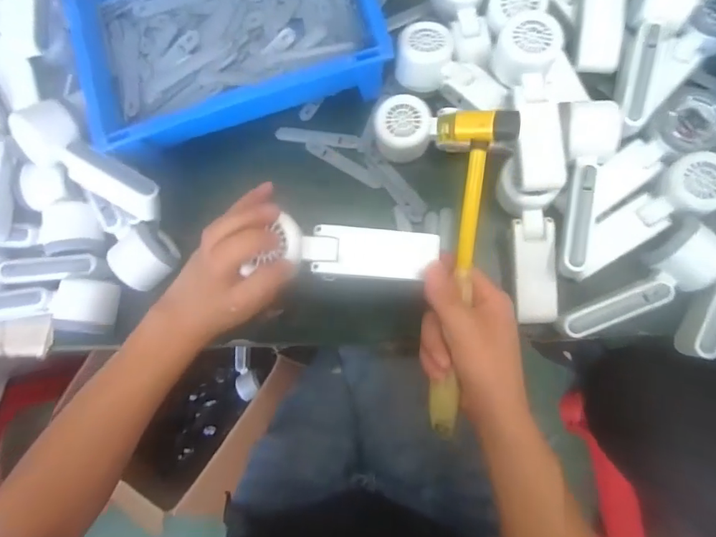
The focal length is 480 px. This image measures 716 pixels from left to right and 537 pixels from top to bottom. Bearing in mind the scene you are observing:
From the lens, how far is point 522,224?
1.531 feet

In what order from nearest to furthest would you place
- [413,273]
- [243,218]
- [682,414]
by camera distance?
[243,218] → [413,273] → [682,414]

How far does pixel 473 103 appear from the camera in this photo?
473 mm

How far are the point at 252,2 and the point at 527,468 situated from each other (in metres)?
0.524

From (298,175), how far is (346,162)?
54 mm

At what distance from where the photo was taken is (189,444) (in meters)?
1.039

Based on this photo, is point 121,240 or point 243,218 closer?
point 243,218

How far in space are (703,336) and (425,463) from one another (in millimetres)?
316

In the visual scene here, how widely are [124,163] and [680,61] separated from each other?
0.562m

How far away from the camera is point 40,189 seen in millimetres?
497

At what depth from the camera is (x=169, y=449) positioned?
3.351 feet

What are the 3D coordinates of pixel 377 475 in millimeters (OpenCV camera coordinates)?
(24, 252, 583)

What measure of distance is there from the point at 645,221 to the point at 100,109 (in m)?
0.544

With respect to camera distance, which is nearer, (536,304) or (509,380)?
(509,380)

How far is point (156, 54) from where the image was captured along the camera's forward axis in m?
0.513

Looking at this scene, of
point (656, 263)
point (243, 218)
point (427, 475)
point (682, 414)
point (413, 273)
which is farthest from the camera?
point (427, 475)

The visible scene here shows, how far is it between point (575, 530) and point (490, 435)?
0.091 metres

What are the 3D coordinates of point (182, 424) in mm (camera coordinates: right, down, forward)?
(-380, 338, 1037)

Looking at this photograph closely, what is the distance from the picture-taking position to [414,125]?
0.481m

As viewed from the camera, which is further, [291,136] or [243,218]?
[291,136]

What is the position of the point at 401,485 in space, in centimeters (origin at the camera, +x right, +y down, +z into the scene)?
(5.2, 25.8, 57.1)

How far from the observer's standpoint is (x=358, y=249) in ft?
1.285

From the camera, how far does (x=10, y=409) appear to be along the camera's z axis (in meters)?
0.837
